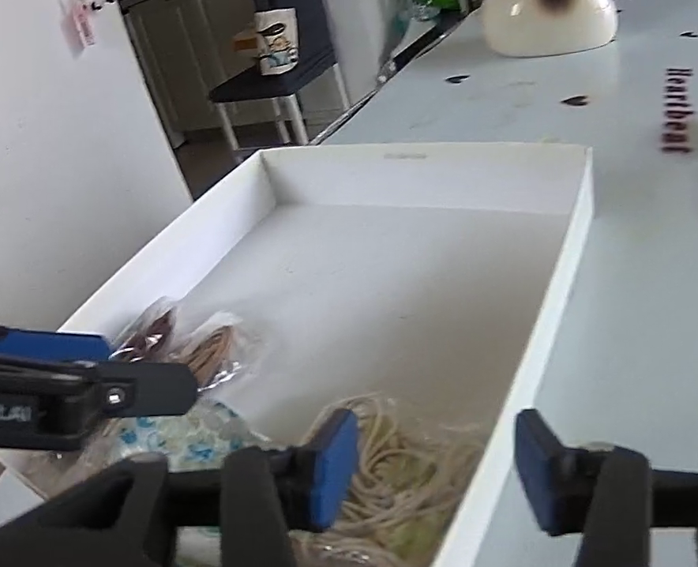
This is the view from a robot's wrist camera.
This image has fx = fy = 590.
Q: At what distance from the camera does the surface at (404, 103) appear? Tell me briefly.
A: The range from the camera to the surface at (404, 103) is 24.5 in.
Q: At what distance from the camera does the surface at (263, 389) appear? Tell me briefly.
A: The range from the camera to the surface at (263, 389) is 12.4 in.
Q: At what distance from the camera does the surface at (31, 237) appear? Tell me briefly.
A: The range from the camera to the surface at (31, 237) is 46.0 in.
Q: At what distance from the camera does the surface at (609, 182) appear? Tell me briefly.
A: The range from the camera to the surface at (609, 182) is 15.5 in.
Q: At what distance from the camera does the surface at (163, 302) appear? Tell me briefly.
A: The range from the camera to the surface at (163, 302) is 15.8 in.
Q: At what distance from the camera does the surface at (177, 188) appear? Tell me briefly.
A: The range from the camera to the surface at (177, 188) is 60.7 in.
